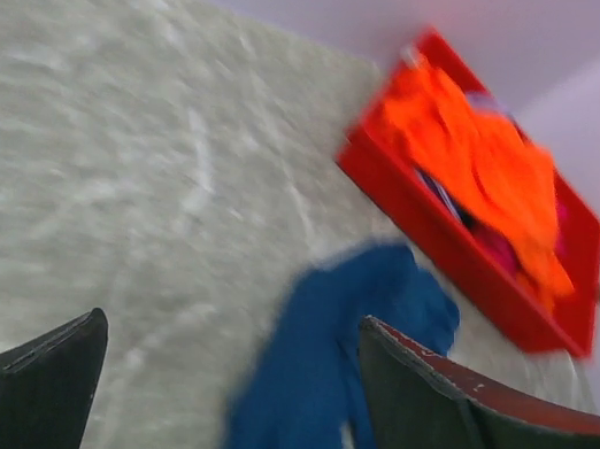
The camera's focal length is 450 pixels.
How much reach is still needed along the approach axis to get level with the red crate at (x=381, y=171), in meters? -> 0.352
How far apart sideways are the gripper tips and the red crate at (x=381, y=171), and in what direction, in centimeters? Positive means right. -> 15.9
